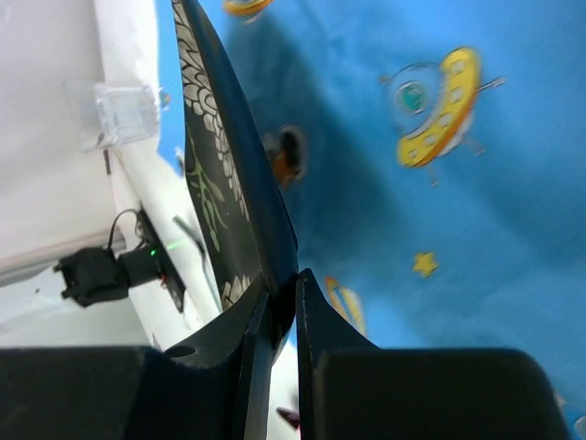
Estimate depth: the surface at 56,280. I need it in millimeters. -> Depth: 569 mm.
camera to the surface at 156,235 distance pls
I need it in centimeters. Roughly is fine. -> The surface at 156,235 sits about 65 cm away.
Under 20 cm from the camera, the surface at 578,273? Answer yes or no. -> yes
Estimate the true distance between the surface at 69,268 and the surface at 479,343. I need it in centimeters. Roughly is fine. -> Estimated: 59 cm.
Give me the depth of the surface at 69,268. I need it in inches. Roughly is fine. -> Somewhere near 23 in.
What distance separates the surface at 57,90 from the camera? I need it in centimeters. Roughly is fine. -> It's 67 cm away.
